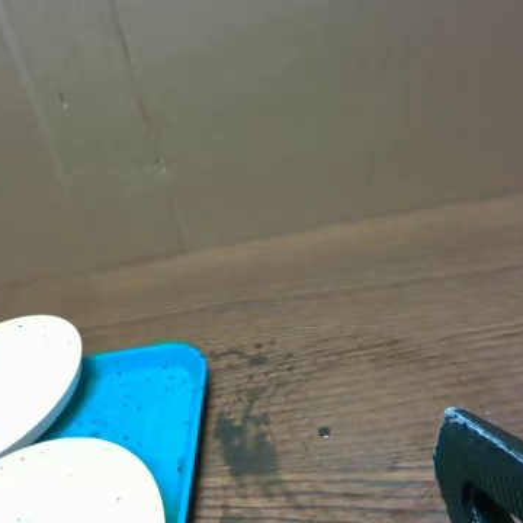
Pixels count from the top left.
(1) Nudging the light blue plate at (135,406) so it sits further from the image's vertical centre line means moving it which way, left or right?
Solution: left
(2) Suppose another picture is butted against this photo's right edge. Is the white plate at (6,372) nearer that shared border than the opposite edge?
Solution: no
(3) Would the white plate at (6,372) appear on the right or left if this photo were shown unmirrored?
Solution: left
